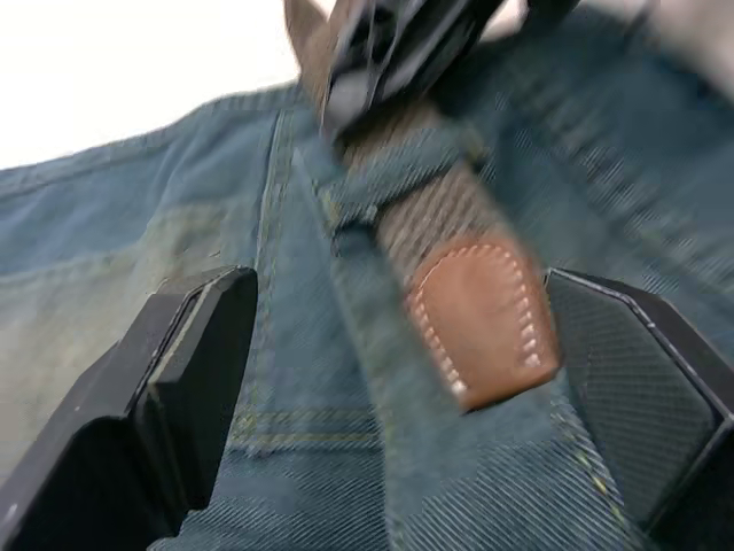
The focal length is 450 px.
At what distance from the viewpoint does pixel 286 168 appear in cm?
17.9

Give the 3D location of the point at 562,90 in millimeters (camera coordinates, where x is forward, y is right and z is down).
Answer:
(147, 65, -60)

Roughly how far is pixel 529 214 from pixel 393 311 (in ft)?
0.164

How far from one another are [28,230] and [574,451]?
0.833 ft

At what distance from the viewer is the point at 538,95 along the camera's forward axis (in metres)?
0.148

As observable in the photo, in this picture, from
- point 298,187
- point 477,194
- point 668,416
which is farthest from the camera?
point 298,187

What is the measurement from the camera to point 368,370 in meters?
0.122

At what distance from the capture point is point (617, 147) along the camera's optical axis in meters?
0.134

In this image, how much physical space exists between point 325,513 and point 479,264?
0.242 feet

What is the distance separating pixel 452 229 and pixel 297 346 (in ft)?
0.193

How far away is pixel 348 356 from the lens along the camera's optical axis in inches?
5.19

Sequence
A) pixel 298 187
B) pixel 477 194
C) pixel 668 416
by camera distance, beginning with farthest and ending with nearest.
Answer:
1. pixel 298 187
2. pixel 477 194
3. pixel 668 416

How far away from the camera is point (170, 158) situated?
0.679 feet

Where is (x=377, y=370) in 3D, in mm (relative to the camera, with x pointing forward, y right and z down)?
(121, 3, 26)

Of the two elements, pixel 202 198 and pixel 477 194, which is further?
pixel 202 198

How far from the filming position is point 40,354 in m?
0.174

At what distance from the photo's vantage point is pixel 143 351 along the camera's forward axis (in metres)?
0.063

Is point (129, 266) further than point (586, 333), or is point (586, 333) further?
point (129, 266)

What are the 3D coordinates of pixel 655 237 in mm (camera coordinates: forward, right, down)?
(120, 78, -10)

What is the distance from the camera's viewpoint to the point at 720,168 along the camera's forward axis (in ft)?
0.410

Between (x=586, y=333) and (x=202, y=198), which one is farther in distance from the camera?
(x=202, y=198)

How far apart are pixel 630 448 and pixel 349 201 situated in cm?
9.4

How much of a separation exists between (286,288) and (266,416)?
4.2cm
